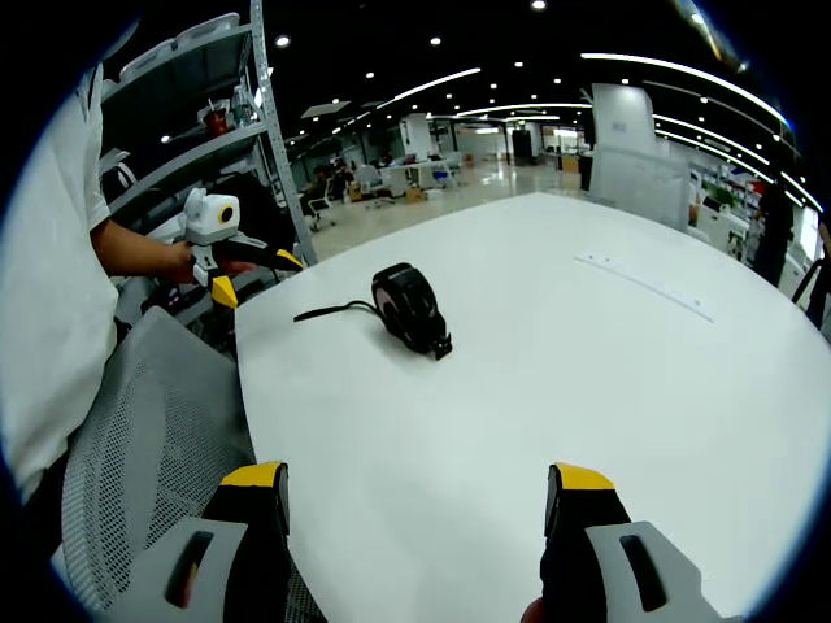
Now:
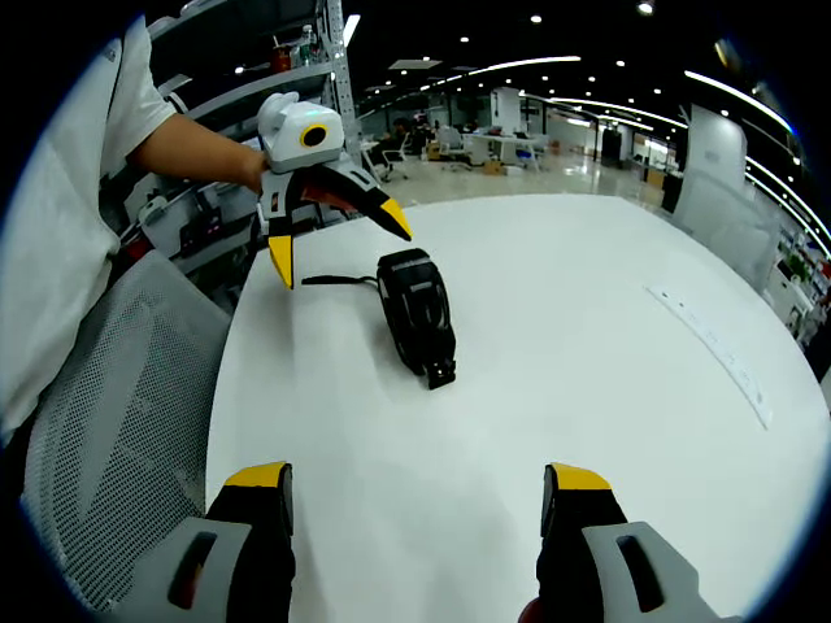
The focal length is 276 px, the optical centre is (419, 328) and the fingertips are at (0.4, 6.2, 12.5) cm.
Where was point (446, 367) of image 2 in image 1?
[443, 340]
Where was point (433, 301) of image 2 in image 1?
[426, 293]
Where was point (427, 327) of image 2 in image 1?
[424, 315]
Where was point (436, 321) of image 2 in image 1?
[429, 310]
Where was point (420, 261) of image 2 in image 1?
[407, 269]
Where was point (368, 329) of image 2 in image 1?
[369, 336]
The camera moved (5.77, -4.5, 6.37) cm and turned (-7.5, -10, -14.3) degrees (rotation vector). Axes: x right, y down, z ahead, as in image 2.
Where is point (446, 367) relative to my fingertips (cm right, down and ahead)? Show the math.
Same point in image 1: (443, 340)
Lens distortion: small
Corrected for the turn = (443, 340) rotated by (7.5, 10, 14.3) degrees = (493, 316)
Disparity in y = 316 - 367 = -51 px
Pixels from centre = 316 - 328 = -12 px
Depth = (focal length * move down - pixels from centre * move ahead) / disparity = (276 * (-4.5) - (-12) * 6.37) / (-51) = (-1242 - (-76.44)) / (-51) = -1165.56 / (-51) = 22.9 cm
Right of the camera = (x - centre x) * depth / focal length = (446 - 419) * 22.9 / 276 = 2.2 cm
Down from the camera = (y - centre y) * depth / focal length = (367 - 328) * 22.9 / 276 = 3.2 cm
Offset = (right, down, depth) - fingertips = (2.2, 3.2, 22.9) - (0.4, 6.2, 12.5) = (1.8, -3.0, 10.4) cm
If I closed now, would that point be between the fingertips? no
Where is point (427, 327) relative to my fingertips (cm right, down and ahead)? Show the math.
Same point in image 1: (424, 315)
Lens distortion: small
Corrected for the turn = (424, 315) rotated by (7.5, 10, 14.3) degrees = (481, 286)
Disparity in x = 481 - 427 = 54 px
Pixels from centre = 481 - 419 = 62 px
Depth = (focal length * move right - pixels from centre * move ahead) / disparity = (276 * 5.77 - 62 * 6.37) / 54 = (1592.52 - 394.94) / 54 = 1197.58 / 54 = 22.2 cm
Right of the camera = (x - centre x) * depth / focal length = (427 - 419) * 22.2 / 276 = 0.6 cm
Down from the camera = (y - centre y) * depth / focal length = (327 - 328) * 22.2 / 276 = -0.1 cm
Offset = (right, down, depth) - fingertips = (0.6, -0.1, 22.2) - (0.4, 6.2, 12.5) = (0.2, -6.3, 9.7) cm
If I closed now, would that point be between the fingertips? no
